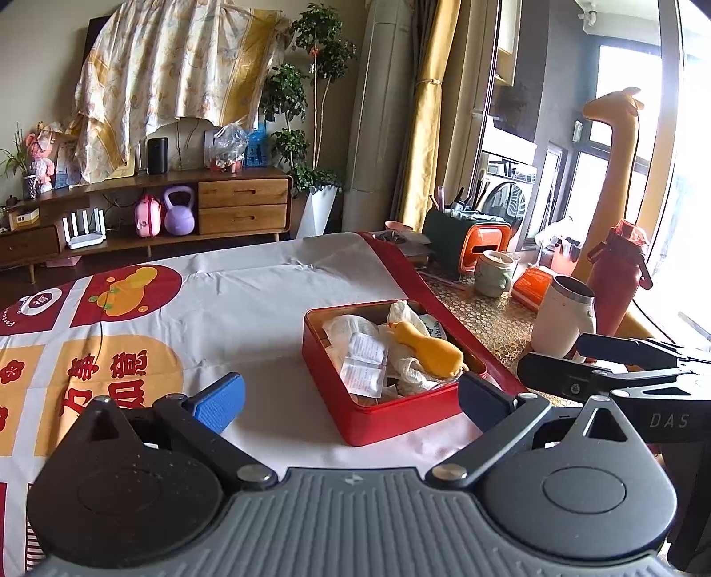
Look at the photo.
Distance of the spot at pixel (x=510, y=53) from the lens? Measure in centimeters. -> 186.2 cm
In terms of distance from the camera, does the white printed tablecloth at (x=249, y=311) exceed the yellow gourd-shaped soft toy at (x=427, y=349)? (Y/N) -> Y
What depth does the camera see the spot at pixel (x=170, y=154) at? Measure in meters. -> 1.632 m
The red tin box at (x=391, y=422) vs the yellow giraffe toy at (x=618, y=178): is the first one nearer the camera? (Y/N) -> Y
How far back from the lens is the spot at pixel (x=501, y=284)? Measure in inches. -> 25.7 in
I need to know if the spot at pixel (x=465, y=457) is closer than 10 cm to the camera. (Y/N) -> Y
